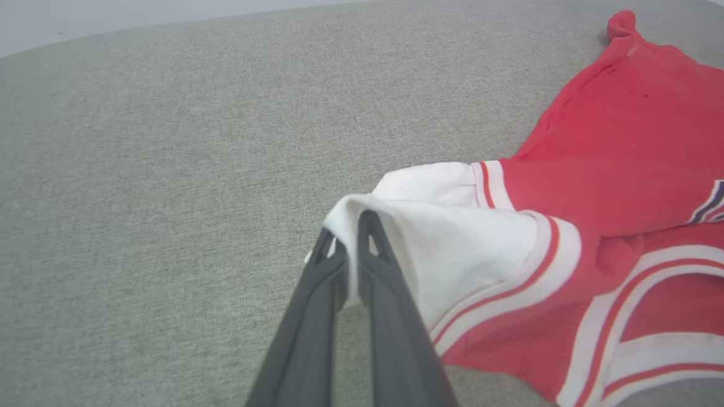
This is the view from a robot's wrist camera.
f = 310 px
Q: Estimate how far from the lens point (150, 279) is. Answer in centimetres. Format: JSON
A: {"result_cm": 15.5}
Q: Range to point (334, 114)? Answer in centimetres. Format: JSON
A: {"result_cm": 22.0}
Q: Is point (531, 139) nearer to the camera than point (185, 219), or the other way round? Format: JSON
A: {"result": "point (185, 219)"}
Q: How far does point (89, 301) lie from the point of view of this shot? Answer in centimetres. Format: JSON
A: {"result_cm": 14.9}
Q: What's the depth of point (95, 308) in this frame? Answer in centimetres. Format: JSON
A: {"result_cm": 14.8}
